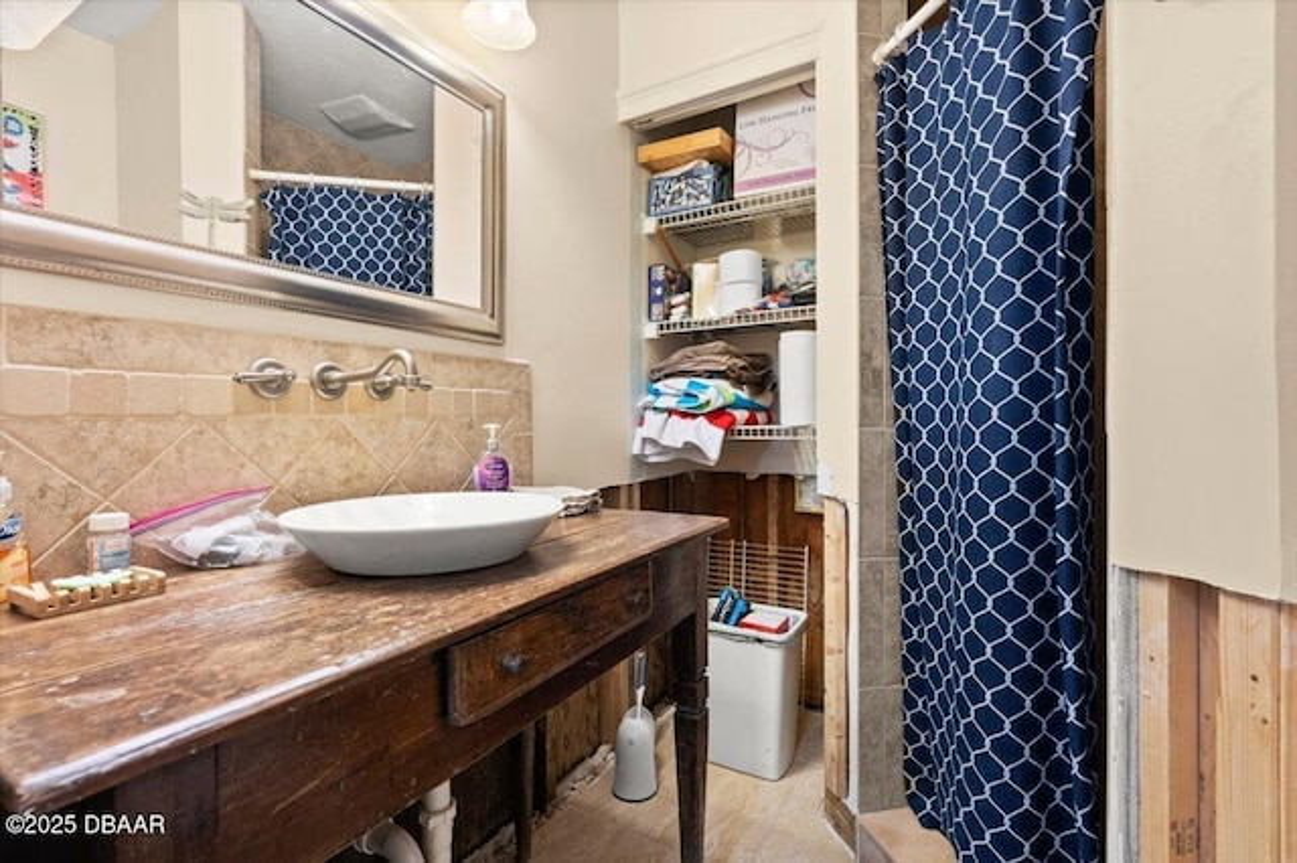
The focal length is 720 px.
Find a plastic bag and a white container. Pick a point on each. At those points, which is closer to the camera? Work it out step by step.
Plastic bag: at (217, 531), depth ≈ 95.6 cm
White container: at (754, 693), depth ≈ 167.4 cm
Comparison: 95.6 < 167.4
Closer to the camera: plastic bag
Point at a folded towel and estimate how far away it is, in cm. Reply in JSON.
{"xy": [690, 434], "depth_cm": 171.0}
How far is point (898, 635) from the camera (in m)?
1.437
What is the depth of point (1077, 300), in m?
1.099
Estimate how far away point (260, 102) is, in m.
1.097
